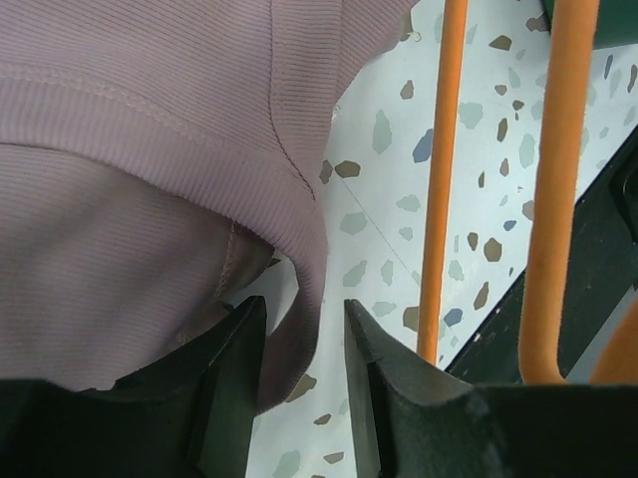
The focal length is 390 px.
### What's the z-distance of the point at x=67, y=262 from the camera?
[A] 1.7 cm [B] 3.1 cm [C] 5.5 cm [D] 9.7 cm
[D]

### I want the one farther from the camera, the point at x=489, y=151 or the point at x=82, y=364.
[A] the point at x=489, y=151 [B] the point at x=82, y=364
[A]

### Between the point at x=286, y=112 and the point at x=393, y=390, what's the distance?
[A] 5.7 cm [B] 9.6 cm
[B]

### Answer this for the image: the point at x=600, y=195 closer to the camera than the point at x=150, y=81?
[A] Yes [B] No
[B]

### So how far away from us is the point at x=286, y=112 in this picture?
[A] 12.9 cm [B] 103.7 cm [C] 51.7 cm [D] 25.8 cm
[A]

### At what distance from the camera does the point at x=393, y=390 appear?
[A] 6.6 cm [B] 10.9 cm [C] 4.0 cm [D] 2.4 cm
[A]

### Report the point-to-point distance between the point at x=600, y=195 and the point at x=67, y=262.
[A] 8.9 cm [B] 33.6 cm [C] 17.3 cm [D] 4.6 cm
[B]

